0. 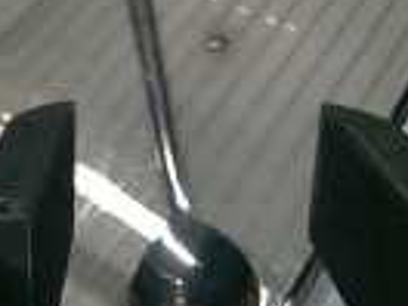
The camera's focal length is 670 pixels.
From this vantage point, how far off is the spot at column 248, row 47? I'd estimate 24.9 cm.
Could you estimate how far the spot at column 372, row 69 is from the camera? I'd say 24.3 cm.
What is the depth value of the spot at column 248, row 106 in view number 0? I'd say 23.6 cm.
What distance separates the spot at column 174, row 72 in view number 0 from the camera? Maybe 24.4 cm.
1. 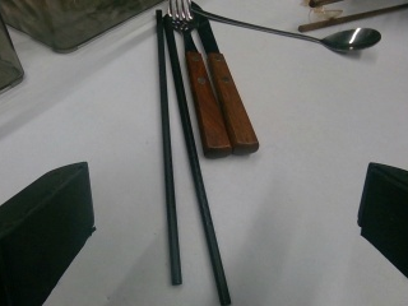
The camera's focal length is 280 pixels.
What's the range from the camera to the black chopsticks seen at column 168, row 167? That's 15.5 cm.
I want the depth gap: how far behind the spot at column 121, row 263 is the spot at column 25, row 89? By about 5.6 cm.
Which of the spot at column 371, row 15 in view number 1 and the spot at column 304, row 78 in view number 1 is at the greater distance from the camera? The spot at column 371, row 15 in view number 1 is further.
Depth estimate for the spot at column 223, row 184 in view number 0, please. Roughly 22.0 cm.
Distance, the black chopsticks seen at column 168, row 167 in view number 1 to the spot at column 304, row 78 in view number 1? 15.1 cm or so.
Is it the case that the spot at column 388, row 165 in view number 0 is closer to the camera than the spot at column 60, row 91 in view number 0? yes
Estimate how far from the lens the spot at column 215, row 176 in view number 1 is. That's 16.0 cm.
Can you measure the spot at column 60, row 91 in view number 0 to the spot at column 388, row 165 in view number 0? About 17.6 cm apart.
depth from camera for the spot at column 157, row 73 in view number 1 21.1 cm.
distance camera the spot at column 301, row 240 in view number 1 14.4 cm or so.
